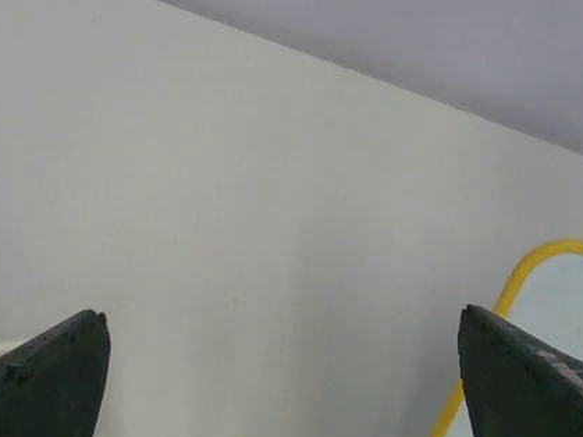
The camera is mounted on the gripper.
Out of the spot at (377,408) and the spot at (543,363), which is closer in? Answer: The spot at (543,363)
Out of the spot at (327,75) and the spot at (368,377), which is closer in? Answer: The spot at (368,377)
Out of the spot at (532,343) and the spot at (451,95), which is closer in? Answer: The spot at (532,343)
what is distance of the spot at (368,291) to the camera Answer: About 0.525 meters
